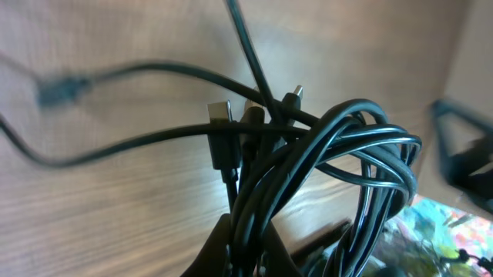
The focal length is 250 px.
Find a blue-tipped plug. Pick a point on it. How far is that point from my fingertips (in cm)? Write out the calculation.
Where the fingertips would meet: pixel (244, 227), depth ≈ 9.5 cm
Blue-tipped plug: pixel (60, 91), depth ≈ 16.7 cm
Forward = object depth − fingertip depth = 16.7 − 9.5 = 7.2 cm
Right of the fingertips ≈ -12.5 cm
Down from the fingertips ≈ -6.6 cm
Straight-line distance = √(forward² + right² + down²) = √(7.2² + (-12.5)² + (-6.6)²) = 15.9 cm
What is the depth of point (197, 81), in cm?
22.5
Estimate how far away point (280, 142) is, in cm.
10.2
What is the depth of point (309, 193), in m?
0.396
